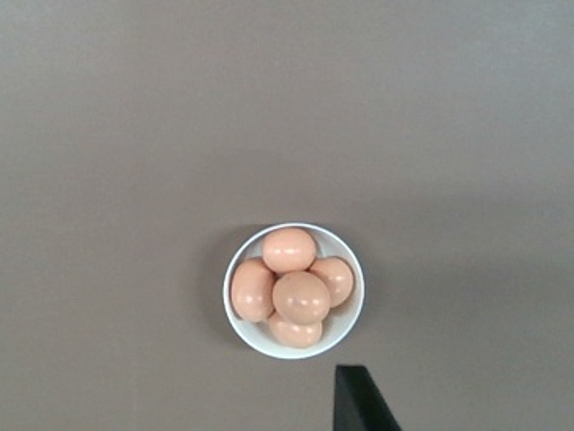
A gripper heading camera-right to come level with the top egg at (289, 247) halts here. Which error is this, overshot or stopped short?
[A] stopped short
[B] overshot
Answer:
A
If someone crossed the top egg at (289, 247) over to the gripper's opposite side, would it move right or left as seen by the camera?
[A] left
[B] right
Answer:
A
